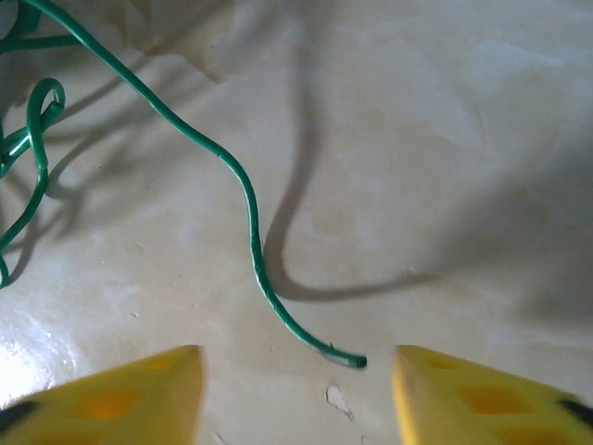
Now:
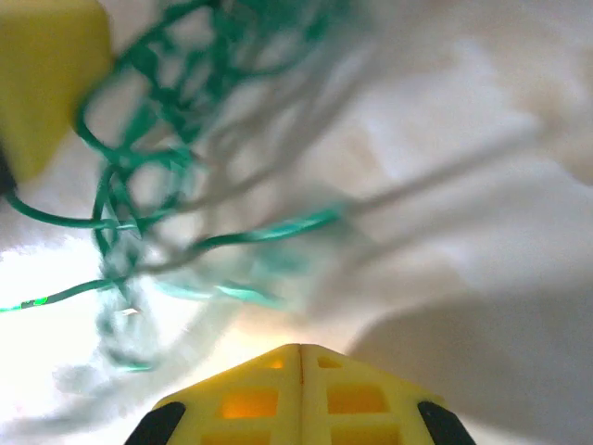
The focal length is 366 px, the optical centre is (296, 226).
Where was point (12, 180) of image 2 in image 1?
out of view
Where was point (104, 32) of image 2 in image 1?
moved
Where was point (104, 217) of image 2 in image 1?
out of view
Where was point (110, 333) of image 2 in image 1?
out of view
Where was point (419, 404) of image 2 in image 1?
on the gripper
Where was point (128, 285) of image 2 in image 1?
out of view
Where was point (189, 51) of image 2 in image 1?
out of view
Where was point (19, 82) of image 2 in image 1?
out of view
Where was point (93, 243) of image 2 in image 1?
out of view
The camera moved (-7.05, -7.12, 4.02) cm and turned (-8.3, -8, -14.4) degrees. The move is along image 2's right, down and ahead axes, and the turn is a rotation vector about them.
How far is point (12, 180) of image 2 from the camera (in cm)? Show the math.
Same point in image 1: out of view, so can't triangulate
Estimated depth ≈ 6.9 cm
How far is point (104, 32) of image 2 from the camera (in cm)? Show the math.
Same point in image 1: it moved, so can't triangulate
Estimated depth ≈ 7.9 cm
